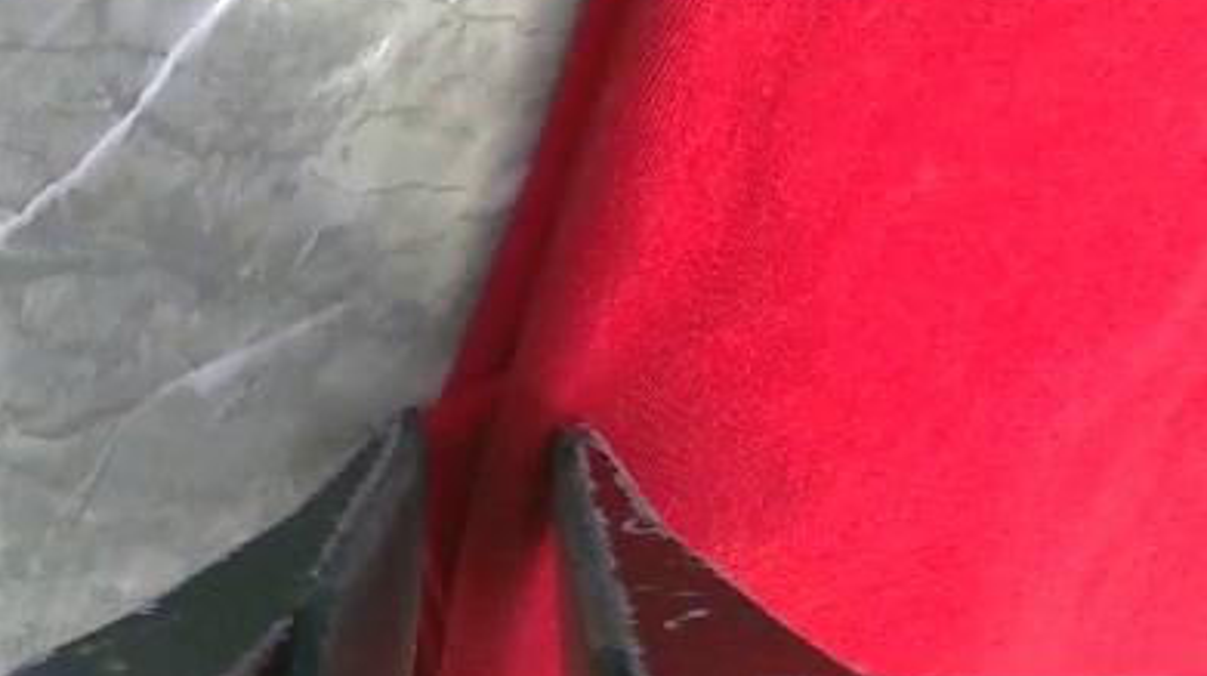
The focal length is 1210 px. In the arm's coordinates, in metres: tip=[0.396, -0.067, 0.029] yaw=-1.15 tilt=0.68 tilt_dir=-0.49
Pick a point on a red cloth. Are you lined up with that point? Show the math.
Red cloth: pixel (1017, 239)
Spot straight below the gripper: (443, 407)
Offset right in the image: about 0.093 m
Offset up in the image: about 0.009 m
Image right, in the arm's axes = (cos(yaw), sin(yaw)) = (cos(-1.15), sin(-1.15)) = (0.408, -0.913)
Image up, in the arm's axes = (-sin(yaw), cos(yaw)) = (0.913, 0.408)
Move = offset right * image right + offset up * image up = 0.093 * (0.408, -0.913) + 0.009 * (0.913, 0.408) = (0.046, -0.081) m
New position = tip + move = (0.396, -0.067) + (0.046, -0.081) = (0.442, -0.148) m
Length of the move = sqrt(0.046^2 + (-0.081)^2) = 0.093 m
Lined up (within 0.02 m)? 0.093 >= 0.02, so no
